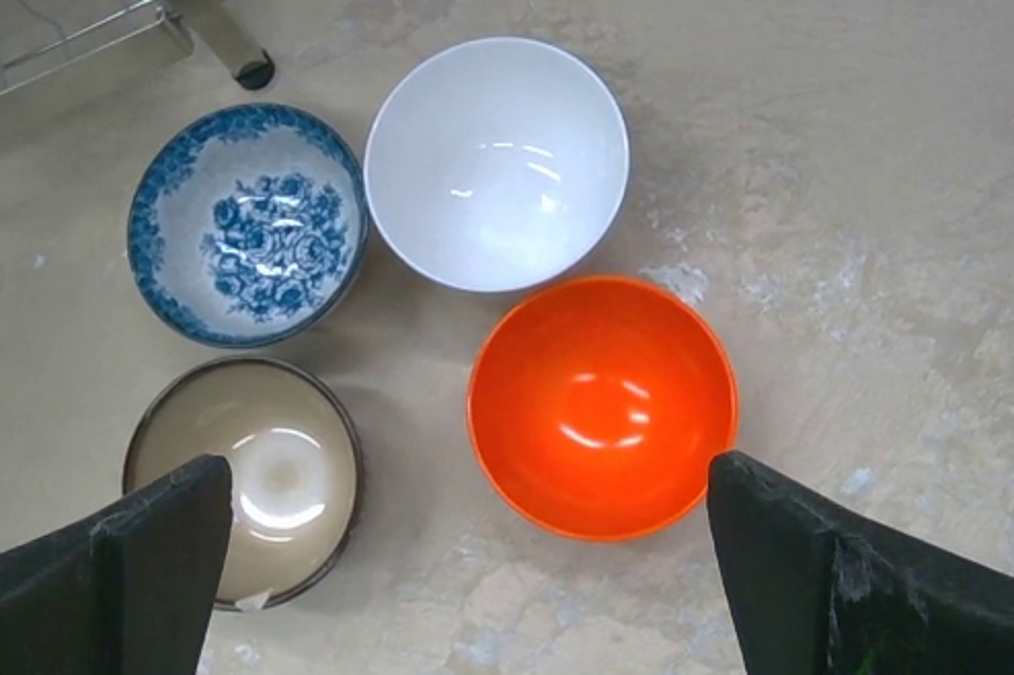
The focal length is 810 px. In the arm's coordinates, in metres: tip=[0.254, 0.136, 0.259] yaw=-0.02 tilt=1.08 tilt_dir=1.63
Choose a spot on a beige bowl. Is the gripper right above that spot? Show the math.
Beige bowl: pixel (257, 413)
Going straight down, the gripper lands at: (542, 504)
Offset right in the image ≈ -0.139 m
Offset up in the image ≈ 0.046 m
Image right, in the arm's axes = (cos(yaw), sin(yaw)) = (cos(-0.02), sin(-0.02)) = (1.000, -0.020)
Image up, in the arm's axes = (-sin(yaw), cos(yaw)) = (0.020, 1.000)
Move = offset right × image right + offset up × image up = -0.139 × (1.000, -0.020) + 0.046 × (0.020, 1.000) = (-0.138, 0.049) m
New position = tip + move = (0.254, 0.136) + (-0.138, 0.049) = (0.116, 0.185) m
Length of the move = √((-0.138)² + 0.049²) = 0.146 m
Lined up (within 0.02 m)? 0.146 ≥ 0.02, so no
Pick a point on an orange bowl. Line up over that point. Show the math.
Orange bowl: pixel (604, 392)
Going straight down, the gripper lands at: (542, 504)
Offset right in the image ≈ 0.028 m
Offset up in the image ≈ 0.053 m
Image right, in the arm's axes = (cos(yaw), sin(yaw)) = (cos(-0.02), sin(-0.02)) = (1.000, -0.020)
Image up, in the arm's axes = (-sin(yaw), cos(yaw)) = (0.020, 1.000)
Move = offset right × image right + offset up × image up = 0.028 × (1.000, -0.020) + 0.053 × (0.020, 1.000) = (0.029, 0.052) m
New position = tip + move = (0.254, 0.136) + (0.029, 0.052) = (0.283, 0.188) m
Length of the move = √(0.029² + 0.052²) = 0.060 m
Lined up already (within 0.02 m)? 0.060 ≥ 0.02, so no
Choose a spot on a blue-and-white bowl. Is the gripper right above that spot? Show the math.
Blue-and-white bowl: pixel (247, 228)
Going straight down, the gripper lands at: (542, 504)
Offset right in the image ≈ -0.154 m
Offset up in the image ≈ 0.146 m
Image right, in the arm's axes = (cos(yaw), sin(yaw)) = (cos(-0.02), sin(-0.02)) = (1.000, -0.020)
Image up, in the arm's axes = (-sin(yaw), cos(yaw)) = (0.020, 1.000)
Move = offset right × image right + offset up × image up = -0.154 × (1.000, -0.020) + 0.146 × (0.020, 1.000) = (-0.151, 0.149) m
New position = tip + move = (0.254, 0.136) + (-0.151, 0.149) = (0.103, 0.285) m
Length of the move = √((-0.151)² + 0.149²) = 0.212 m
Lined up (within 0.02 m)? 0.212 ≥ 0.02, so no
